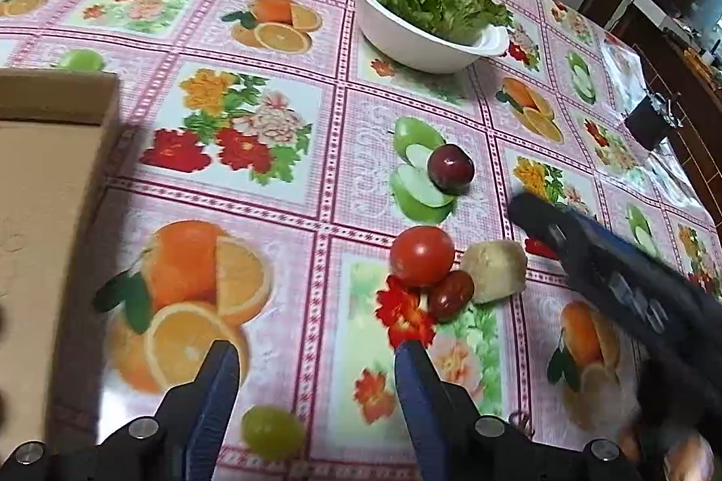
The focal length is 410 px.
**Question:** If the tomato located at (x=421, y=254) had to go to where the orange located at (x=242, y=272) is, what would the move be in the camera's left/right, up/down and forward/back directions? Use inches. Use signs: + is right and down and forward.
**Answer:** -3.3, 0.3, 0.1

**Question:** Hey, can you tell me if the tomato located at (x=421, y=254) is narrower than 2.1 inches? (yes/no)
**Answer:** Yes

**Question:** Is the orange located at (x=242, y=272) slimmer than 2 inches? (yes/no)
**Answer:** Yes

